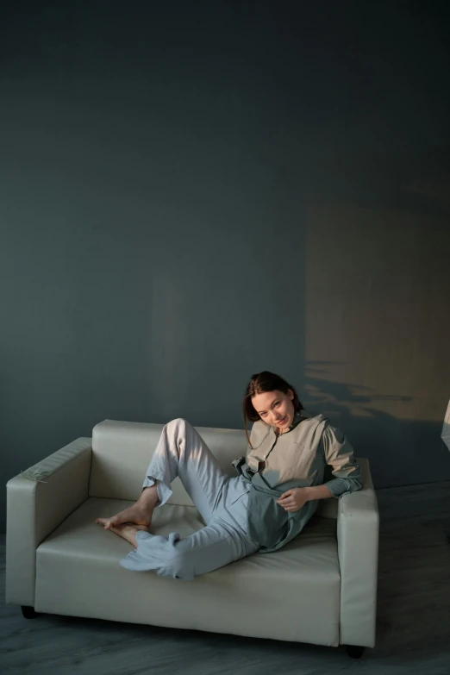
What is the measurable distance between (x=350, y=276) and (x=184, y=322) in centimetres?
105

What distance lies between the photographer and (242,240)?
359 cm

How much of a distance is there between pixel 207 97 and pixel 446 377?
226cm

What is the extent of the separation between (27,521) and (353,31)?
321 cm

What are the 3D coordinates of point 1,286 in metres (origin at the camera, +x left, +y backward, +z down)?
(1.22, -3.36, -0.28)

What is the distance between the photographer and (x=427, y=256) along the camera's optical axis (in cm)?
385

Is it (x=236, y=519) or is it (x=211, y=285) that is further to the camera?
(x=211, y=285)

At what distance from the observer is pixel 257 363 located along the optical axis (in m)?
3.66

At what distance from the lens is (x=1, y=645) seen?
2.19 metres

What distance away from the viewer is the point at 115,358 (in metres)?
3.51

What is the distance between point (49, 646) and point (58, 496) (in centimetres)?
53

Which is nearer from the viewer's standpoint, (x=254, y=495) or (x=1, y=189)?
(x=254, y=495)

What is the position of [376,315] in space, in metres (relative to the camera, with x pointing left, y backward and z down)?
(-0.93, -3.80, -0.13)

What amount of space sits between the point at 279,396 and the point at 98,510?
0.93 m

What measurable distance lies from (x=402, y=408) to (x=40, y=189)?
2520 millimetres

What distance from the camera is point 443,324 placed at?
3912mm

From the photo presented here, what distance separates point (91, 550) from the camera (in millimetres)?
2236

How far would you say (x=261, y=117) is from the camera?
3574 mm

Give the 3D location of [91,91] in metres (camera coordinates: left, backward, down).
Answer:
(0.73, -3.39, -1.35)

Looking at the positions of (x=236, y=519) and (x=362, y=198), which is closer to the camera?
(x=236, y=519)

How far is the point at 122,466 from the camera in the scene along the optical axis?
2713 millimetres
